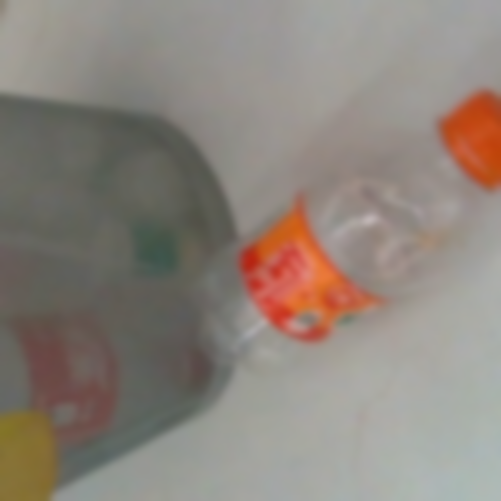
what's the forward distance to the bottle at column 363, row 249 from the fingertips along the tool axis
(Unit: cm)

10.7 centimeters more.

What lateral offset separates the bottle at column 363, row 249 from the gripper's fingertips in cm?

2.4 centimeters right, more or less.

